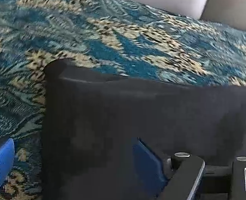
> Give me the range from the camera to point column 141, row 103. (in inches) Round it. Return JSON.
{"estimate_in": 9}
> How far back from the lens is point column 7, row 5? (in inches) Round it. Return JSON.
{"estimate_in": 13}
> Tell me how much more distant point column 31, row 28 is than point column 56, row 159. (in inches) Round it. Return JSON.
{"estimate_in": 5}
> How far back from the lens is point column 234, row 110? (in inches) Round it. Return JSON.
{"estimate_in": 10}
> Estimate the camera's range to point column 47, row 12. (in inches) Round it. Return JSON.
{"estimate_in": 14}
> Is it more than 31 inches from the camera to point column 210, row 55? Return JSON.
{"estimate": false}
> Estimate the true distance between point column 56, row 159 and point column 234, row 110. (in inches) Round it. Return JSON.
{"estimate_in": 6}
